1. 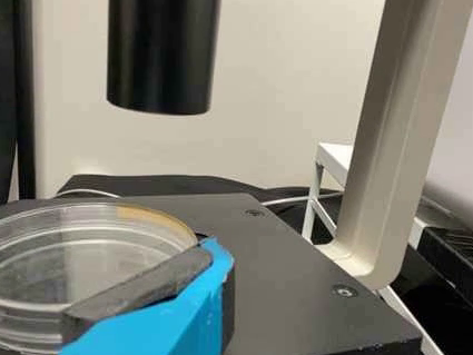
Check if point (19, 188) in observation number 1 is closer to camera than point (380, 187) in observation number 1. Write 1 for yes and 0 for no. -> 0
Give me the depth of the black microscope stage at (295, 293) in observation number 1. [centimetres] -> 24.5 centimeters
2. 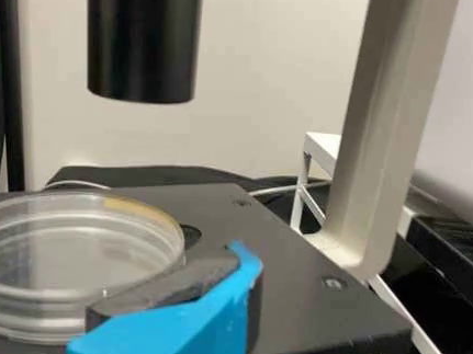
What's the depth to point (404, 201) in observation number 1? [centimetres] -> 29.6 centimeters
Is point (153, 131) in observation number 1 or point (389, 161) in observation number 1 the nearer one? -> point (389, 161) in observation number 1
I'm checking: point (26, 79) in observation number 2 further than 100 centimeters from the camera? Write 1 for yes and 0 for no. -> 0
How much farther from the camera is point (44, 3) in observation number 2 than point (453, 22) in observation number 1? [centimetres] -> 54.9 centimeters
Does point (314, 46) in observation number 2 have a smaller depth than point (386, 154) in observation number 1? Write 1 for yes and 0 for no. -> 0
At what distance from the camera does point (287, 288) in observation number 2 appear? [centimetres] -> 23.6 centimeters
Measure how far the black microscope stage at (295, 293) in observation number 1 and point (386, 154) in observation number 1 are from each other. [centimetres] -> 10.3 centimeters
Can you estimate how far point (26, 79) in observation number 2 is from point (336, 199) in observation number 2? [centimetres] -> 70.3 centimeters
